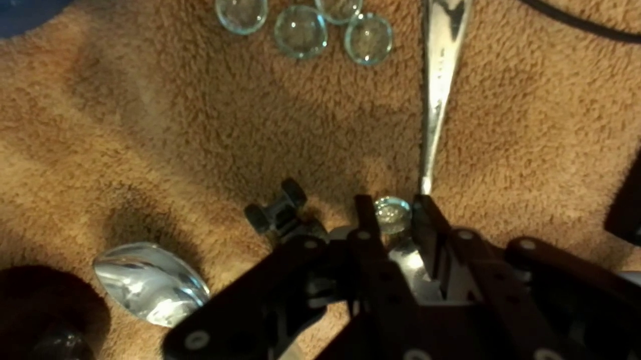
Let me know the depth of the point at x=313, y=240.

approximately 120 mm

Let me know the depth of the spoon near x=440, y=67.

approximately 150 mm

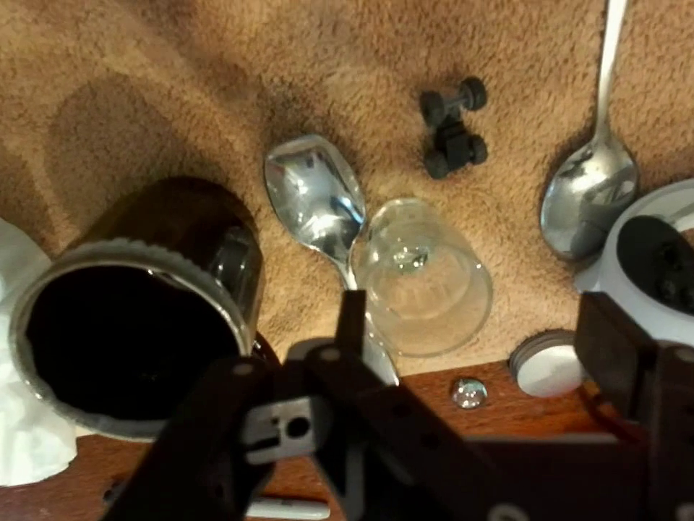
Let me know the depth of the point at x=626, y=343.

approximately 130 mm

Let me know the depth of the point at x=457, y=392.

approximately 301 mm

